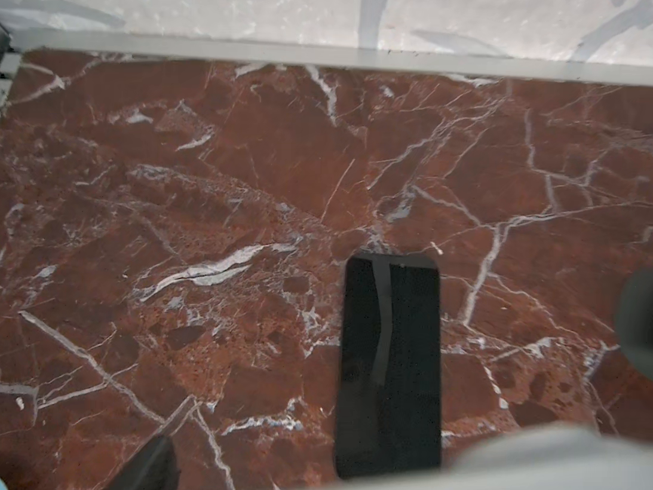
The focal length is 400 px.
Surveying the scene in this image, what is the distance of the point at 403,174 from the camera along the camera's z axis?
1.103 feet

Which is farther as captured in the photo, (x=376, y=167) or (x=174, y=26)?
(x=174, y=26)

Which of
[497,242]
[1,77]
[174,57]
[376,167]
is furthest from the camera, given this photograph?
[1,77]

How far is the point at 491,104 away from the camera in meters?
0.352

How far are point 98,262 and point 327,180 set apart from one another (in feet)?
0.634

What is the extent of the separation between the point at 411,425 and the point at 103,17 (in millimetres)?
445

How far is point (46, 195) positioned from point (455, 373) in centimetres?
35.6

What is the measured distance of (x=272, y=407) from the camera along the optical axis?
288 millimetres

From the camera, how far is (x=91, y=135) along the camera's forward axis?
1.173 ft

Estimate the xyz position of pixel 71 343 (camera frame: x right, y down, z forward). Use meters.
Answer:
(-0.190, 0.069, 0.306)

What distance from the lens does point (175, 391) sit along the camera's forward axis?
0.294 meters

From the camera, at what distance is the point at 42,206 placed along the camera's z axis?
34.0cm

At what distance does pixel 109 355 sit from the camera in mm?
303

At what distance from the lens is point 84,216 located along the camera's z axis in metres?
0.336

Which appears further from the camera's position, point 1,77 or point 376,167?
point 1,77

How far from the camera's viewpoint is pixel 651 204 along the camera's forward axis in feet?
1.053

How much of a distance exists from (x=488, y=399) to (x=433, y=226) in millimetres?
124

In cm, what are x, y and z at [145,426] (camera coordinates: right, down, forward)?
(-12.6, 11.8, 28.8)

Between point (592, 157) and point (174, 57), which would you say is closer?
point (592, 157)

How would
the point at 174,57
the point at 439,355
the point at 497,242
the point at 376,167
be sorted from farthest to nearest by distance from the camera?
the point at 174,57, the point at 376,167, the point at 497,242, the point at 439,355

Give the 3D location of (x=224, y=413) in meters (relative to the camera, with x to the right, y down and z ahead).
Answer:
(-0.071, 0.110, 0.288)

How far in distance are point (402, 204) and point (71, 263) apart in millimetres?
269

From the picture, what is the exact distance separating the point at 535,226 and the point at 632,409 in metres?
0.134
